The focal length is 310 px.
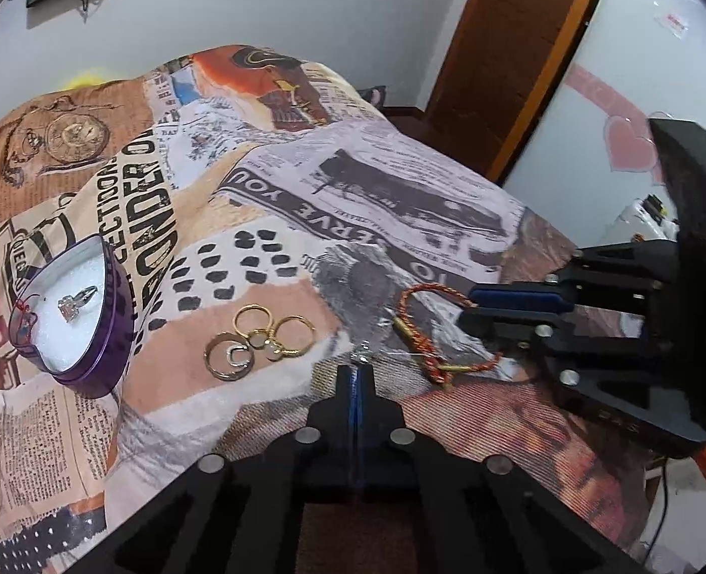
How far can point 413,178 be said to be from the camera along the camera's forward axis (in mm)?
284

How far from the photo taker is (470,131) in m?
1.711

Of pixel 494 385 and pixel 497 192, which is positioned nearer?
pixel 494 385

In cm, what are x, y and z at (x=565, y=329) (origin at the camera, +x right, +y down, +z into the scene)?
(9.7, 1.9, 11.6)

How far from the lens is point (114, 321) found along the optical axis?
5.29 inches

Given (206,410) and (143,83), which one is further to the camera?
(143,83)

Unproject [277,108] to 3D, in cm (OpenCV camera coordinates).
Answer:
(-12.3, -28.9, 43.2)

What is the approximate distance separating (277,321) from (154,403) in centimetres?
6.9

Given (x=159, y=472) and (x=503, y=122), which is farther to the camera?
(x=503, y=122)

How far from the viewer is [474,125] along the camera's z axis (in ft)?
5.457

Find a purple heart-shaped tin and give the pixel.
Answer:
[77, 320]

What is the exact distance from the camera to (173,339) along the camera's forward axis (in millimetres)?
124

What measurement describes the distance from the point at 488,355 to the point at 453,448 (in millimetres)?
56

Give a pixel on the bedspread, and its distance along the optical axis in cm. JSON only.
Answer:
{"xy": [381, 189], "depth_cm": 25.9}

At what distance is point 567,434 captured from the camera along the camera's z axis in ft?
0.311

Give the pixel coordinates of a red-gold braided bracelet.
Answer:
(436,335)

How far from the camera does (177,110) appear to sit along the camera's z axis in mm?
320

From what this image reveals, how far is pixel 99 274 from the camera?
5.73 inches

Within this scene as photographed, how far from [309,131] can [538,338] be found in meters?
0.326

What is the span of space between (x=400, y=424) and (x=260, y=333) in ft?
0.248
